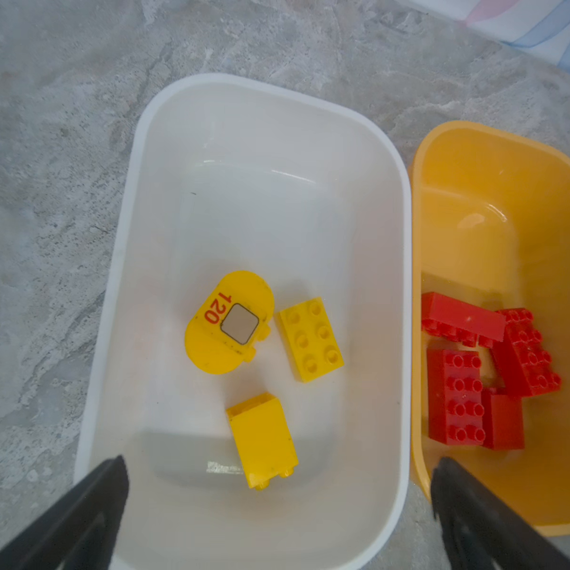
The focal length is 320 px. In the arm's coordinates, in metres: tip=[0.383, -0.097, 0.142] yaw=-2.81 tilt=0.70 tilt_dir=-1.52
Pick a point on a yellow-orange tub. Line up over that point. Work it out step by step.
Yellow-orange tub: pixel (521, 197)
Where the gripper would land: (238, 421)
Gap right in the picture: about 0.239 m
Gap up in the picture: about 0.160 m
Picture right, in the arm's axes = (cos(yaw), sin(yaw)) = (cos(-2.81), sin(-2.81)) = (-0.946, -0.326)
Picture up, in the arm's axes = (-sin(yaw), cos(yaw)) = (0.326, -0.946)
Move = gap right * picture right + gap up * picture up = 0.239 * (-0.946, -0.326) + 0.160 * (0.326, -0.946) = (-0.174, -0.229) m
Target = tip + move = (0.383, -0.097) + (-0.174, -0.229) = (0.209, -0.326) m
Length of the move = sqrt((-0.174)^2 + (-0.229)^2) = 0.288 m
Lined up before the move (within 0.02 m)? 0.288 >= 0.02, so no
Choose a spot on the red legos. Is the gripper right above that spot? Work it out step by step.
Red legos: pixel (458, 395)
Where the gripper would land: (238, 421)
Gap right in the picture: about 0.165 m
Gap up in the picture: about 0.008 m
Picture right, in the arm's axes = (cos(yaw), sin(yaw)) = (cos(-2.81), sin(-2.81)) = (-0.946, -0.326)
Picture up, in the arm's axes = (-sin(yaw), cos(yaw)) = (0.326, -0.946)
Move = gap right * picture right + gap up * picture up = 0.165 * (-0.946, -0.326) + 0.008 * (0.326, -0.946) = (-0.153, -0.061) m
Target = tip + move = (0.383, -0.097) + (-0.153, -0.061) = (0.230, -0.158) m
Length of the move = sqrt((-0.153)^2 + (-0.061)^2) = 0.165 m
Lined up (within 0.02 m)? 0.165 >= 0.02, so no
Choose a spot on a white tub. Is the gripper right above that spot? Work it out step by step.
White tub: pixel (249, 222)
Where the gripper would land: (238, 421)
Gap right in the picture: about 0.009 m
Gap up in the picture: about 0.127 m
Picture right, in the arm's axes = (cos(yaw), sin(yaw)) = (cos(-2.81), sin(-2.81)) = (-0.946, -0.326)
Picture up, in the arm's axes = (-sin(yaw), cos(yaw)) = (0.326, -0.946)
Move = gap right * picture right + gap up * picture up = 0.009 * (-0.946, -0.326) + 0.127 * (0.326, -0.946) = (0.033, -0.123) m
Target = tip + move = (0.383, -0.097) + (0.033, -0.123) = (0.416, -0.220) m
Length of the move = sqrt(0.033^2 + (-0.123)^2) = 0.127 m
Lined up (within 0.02 m)? 0.127 >= 0.02, so no
